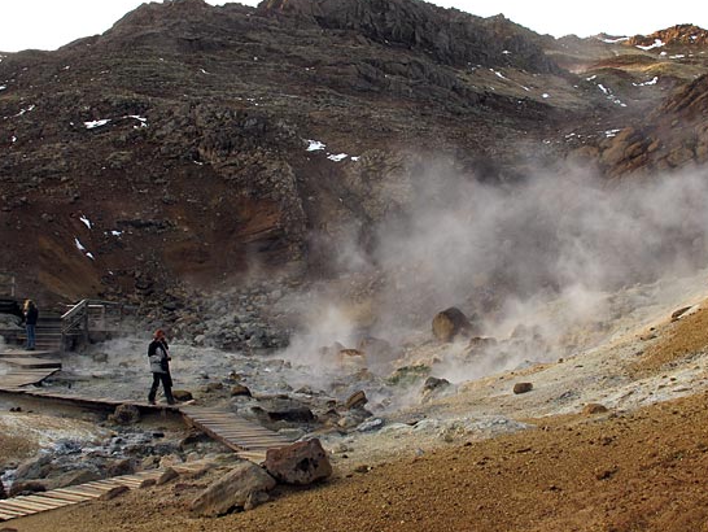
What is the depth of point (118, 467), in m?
9.625
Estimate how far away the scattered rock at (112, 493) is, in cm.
798.4
